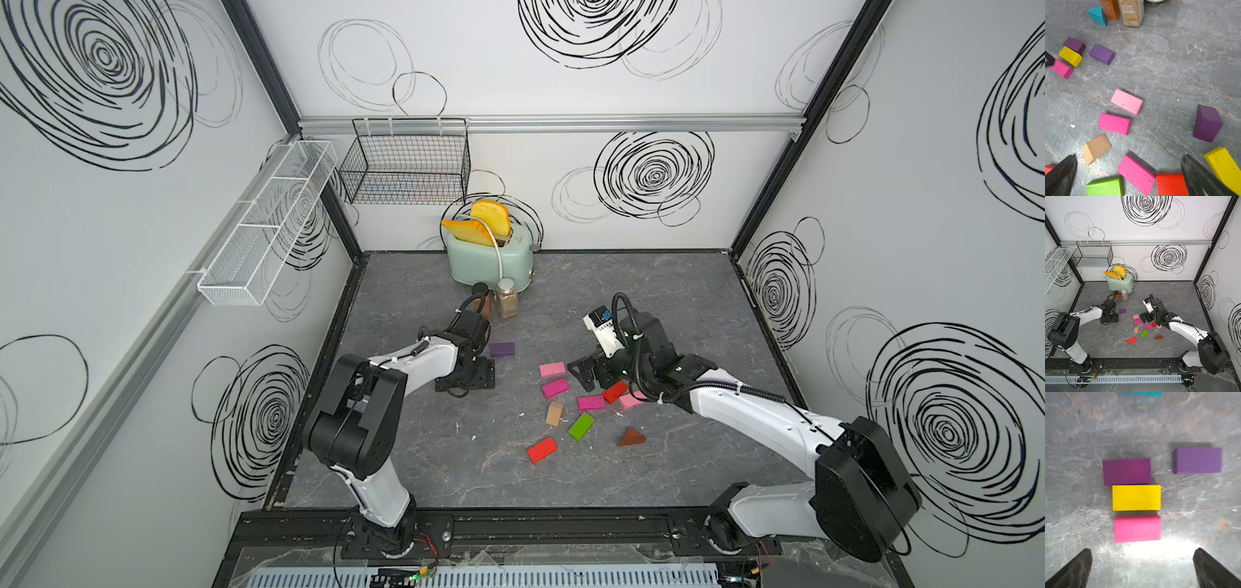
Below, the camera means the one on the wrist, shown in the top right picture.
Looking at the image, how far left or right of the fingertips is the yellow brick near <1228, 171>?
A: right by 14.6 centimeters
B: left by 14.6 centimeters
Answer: A
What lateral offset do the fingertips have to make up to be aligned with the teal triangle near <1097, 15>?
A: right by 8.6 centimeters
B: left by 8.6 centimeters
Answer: B
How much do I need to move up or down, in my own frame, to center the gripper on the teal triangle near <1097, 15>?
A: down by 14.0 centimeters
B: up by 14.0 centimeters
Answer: B
